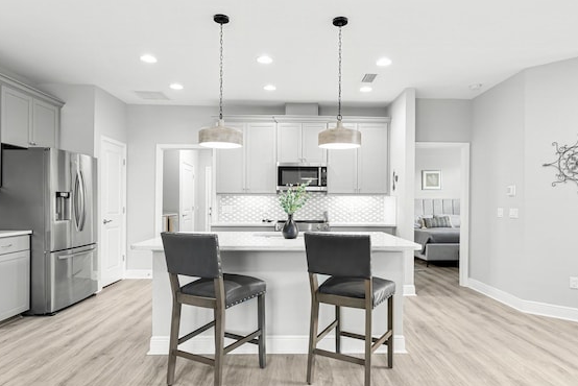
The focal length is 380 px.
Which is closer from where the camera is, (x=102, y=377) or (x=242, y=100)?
(x=102, y=377)

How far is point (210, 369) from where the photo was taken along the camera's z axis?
2.71 m

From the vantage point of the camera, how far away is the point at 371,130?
5644 mm

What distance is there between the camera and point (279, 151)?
5626 mm

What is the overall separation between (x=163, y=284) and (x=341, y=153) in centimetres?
345

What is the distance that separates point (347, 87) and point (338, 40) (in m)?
1.41

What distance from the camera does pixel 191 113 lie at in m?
5.94

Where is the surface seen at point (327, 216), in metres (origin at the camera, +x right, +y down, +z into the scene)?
(0.58, 0.36, 5.77)

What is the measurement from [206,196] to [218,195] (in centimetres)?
319

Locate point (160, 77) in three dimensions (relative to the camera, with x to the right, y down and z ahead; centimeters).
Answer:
(-155, -139, 467)

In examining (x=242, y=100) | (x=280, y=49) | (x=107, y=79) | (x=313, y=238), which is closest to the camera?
(x=313, y=238)

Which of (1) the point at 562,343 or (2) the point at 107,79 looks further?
(2) the point at 107,79

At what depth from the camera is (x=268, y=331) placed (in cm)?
298

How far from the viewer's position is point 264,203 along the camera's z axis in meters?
5.85

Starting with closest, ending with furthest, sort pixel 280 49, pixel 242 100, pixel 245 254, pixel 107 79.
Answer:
pixel 245 254, pixel 280 49, pixel 107 79, pixel 242 100

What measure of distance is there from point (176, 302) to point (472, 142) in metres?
4.65

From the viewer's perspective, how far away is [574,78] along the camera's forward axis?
3867 millimetres

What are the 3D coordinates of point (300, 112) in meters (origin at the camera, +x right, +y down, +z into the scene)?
(0.18, -1.21, 5.74)

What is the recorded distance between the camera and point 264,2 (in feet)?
9.56

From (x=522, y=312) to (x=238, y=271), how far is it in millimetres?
3208

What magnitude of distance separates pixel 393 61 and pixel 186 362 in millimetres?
3476

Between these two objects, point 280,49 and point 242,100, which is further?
point 242,100

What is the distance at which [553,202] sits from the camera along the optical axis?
393 cm
